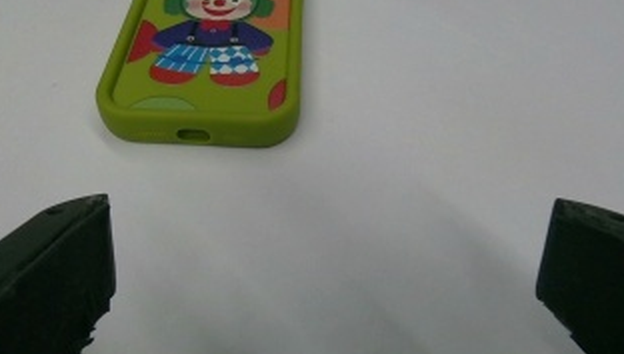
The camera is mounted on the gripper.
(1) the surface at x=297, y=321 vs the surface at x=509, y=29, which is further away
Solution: The farther one is the surface at x=509, y=29.
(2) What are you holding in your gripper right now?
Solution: Nothing.
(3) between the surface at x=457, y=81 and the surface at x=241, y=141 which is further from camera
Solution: The surface at x=457, y=81, it's more distant.
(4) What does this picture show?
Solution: A green phone case with a cartoon clown on it lies on a plain white surface, with two dark gripper fingers at the lower left and right edges.
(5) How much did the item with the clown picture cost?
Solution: I can't tell from the photo.
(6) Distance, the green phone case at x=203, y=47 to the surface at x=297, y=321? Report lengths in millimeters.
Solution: About 113 mm, straight-line.
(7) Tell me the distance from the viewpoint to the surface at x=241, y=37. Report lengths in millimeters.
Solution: Looks like 178 mm.
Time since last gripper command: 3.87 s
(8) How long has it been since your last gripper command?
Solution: 3.87 s
